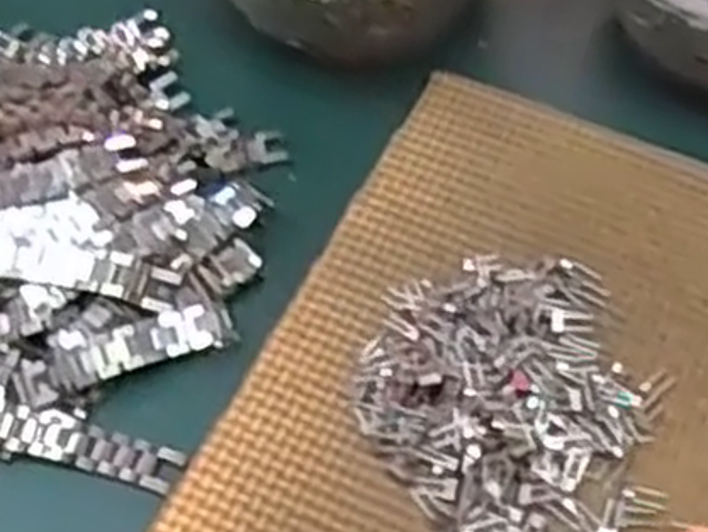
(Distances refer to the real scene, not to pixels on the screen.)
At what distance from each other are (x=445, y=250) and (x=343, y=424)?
66mm

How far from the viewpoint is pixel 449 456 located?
0.339 meters

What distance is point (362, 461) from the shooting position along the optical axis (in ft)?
1.128

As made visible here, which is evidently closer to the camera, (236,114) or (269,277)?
(269,277)

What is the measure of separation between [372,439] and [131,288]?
3.30 inches

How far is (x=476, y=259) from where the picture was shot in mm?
378

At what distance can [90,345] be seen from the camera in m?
0.364

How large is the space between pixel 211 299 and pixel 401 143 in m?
0.082

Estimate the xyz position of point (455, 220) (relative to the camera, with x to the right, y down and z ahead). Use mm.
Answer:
(32, -14, 389)

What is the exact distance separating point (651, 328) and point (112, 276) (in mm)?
157

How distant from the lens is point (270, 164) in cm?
41.3

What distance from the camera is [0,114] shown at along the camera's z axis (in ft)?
1.278

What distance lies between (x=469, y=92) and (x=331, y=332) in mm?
102

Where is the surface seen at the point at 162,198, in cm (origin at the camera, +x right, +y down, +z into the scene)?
(-5.8, -2.1, 38.7)

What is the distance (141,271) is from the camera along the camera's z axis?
370 mm

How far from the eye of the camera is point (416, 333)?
35.8cm

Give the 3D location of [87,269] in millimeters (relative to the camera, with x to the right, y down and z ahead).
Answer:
(-77, 1, 367)

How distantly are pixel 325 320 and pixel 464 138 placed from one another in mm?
81

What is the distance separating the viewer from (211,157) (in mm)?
408
